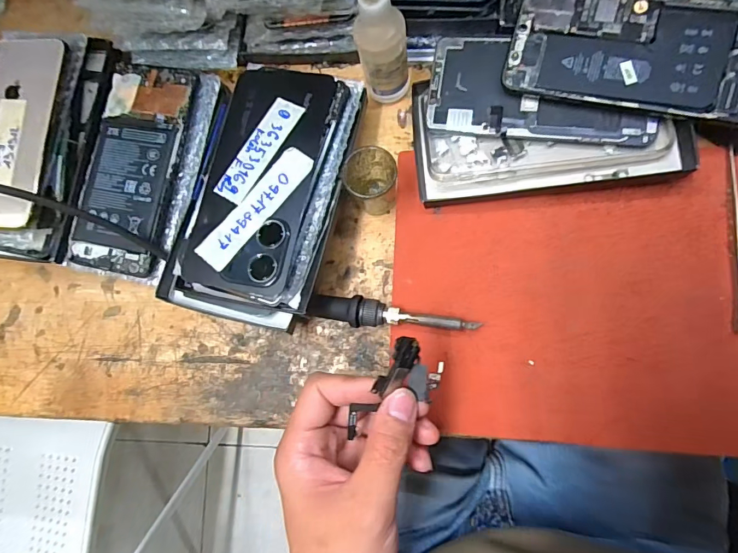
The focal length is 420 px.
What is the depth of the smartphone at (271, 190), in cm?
28.7
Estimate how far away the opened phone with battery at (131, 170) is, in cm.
32.1
